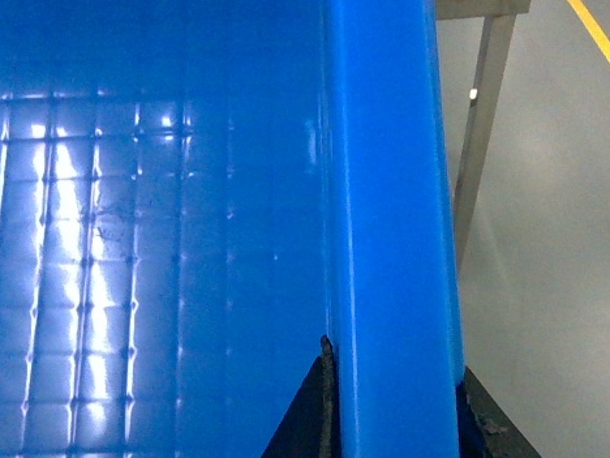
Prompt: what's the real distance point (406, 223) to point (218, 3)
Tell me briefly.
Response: I get 8.9 in.

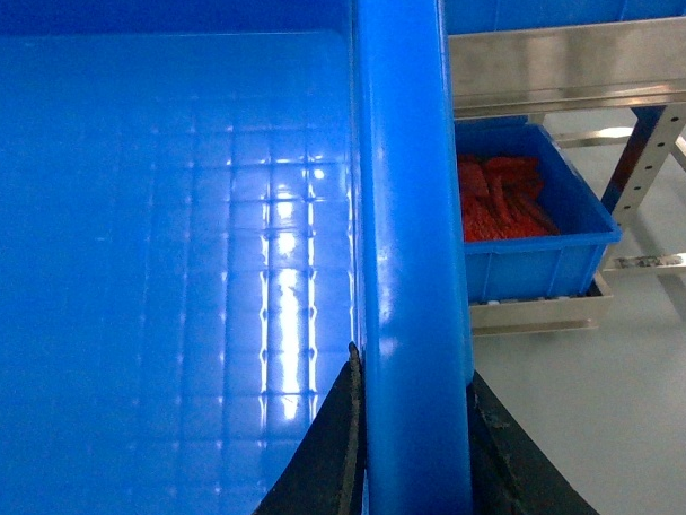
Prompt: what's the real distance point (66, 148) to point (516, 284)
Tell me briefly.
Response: I get 33.6 in.

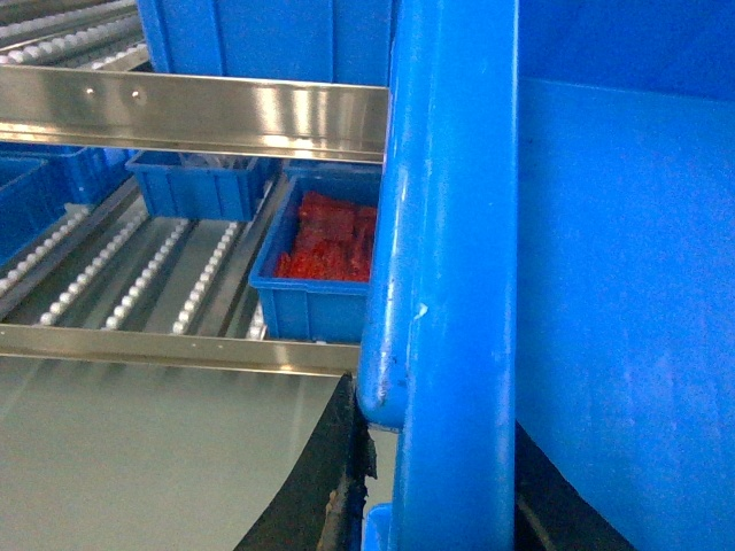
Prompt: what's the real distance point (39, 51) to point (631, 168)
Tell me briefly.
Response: I get 36.6 in.

